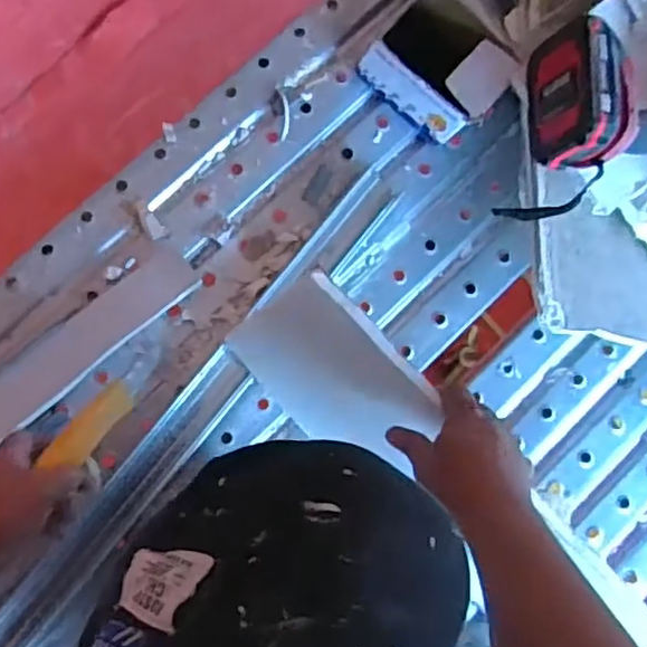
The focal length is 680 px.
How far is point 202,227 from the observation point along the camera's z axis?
721 mm

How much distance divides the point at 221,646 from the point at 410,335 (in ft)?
1.738

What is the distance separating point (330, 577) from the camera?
0.282 meters

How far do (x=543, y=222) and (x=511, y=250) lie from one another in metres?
0.061

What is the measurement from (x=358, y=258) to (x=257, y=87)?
0.214m

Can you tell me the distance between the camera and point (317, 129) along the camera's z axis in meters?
0.763

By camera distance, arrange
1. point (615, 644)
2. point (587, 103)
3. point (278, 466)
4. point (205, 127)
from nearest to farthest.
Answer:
point (278, 466)
point (615, 644)
point (587, 103)
point (205, 127)

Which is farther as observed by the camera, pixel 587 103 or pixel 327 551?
pixel 587 103

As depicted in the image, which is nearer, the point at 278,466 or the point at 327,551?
the point at 327,551

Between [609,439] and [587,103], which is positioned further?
[609,439]

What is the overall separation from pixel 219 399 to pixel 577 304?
15.05 inches

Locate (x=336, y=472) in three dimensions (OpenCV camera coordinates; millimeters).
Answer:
(5, 70, 321)

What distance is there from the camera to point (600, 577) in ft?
2.002

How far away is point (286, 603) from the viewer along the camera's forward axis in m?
0.281

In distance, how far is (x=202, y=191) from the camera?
2.384ft

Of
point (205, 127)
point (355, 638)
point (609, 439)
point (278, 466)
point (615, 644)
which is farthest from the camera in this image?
point (609, 439)

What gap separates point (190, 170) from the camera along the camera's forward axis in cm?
72.5

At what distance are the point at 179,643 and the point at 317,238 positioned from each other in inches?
20.27

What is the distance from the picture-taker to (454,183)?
0.800m

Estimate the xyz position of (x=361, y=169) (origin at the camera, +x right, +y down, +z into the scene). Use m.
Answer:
(0.037, -0.166, 0.766)

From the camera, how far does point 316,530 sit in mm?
294

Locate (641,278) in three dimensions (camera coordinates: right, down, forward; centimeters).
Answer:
(33.2, -4.5, 78.8)

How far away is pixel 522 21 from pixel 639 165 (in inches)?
7.80
